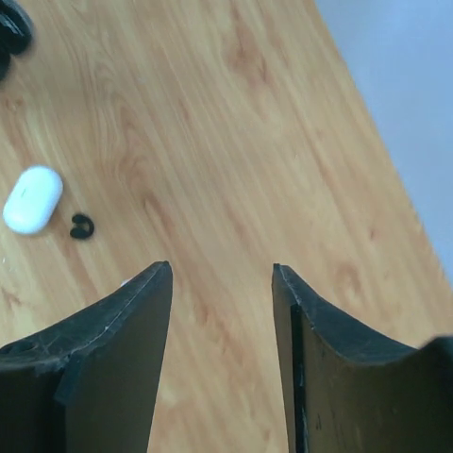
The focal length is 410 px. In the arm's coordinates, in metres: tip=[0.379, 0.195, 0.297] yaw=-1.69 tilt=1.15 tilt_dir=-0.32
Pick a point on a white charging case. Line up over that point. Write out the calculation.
White charging case: at (34, 197)
Spot straight below the gripper: (124, 303)
Gap right in the picture ≈ -0.090 m
Gap up in the picture ≈ 0.094 m
Picture right, in the arm's axes = (cos(yaw), sin(yaw)) = (cos(-1.69), sin(-1.69)) = (-0.119, -0.993)
Picture up, in the arm's axes = (-sin(yaw), cos(yaw)) = (0.993, -0.119)
Move = gap right × picture right + gap up × picture up = -0.090 × (-0.119, -0.993) + 0.094 × (0.993, -0.119) = (0.104, 0.078) m
Target = tip + move = (0.379, 0.195) + (0.104, 0.078) = (0.483, 0.273) m
Length of the move = √(0.104² + 0.078²) = 0.130 m
Lined up before moving (within 0.02 m)? 0.130 ≥ 0.02, so no
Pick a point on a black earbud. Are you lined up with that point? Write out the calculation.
Black earbud: at (81, 231)
Spot straight below the gripper: (124, 303)
Gap right in the picture ≈ -0.047 m
Gap up in the picture ≈ 0.069 m
Picture right, in the arm's axes = (cos(yaw), sin(yaw)) = (cos(-1.69), sin(-1.69)) = (-0.119, -0.993)
Picture up, in the arm's axes = (-sin(yaw), cos(yaw)) = (0.993, -0.119)
Move = gap right × picture right + gap up × picture up = -0.047 × (-0.119, -0.993) + 0.069 × (0.993, -0.119) = (0.074, 0.038) m
Target = tip + move = (0.379, 0.195) + (0.074, 0.038) = (0.453, 0.233) m
Length of the move = √(0.074² + 0.038²) = 0.083 m
Lined up (within 0.02 m)? 0.083 ≥ 0.02, so no
